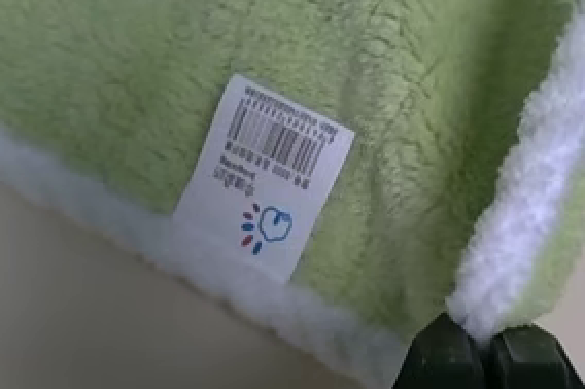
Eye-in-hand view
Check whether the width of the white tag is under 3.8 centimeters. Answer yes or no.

yes

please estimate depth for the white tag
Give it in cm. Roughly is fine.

15 centimeters

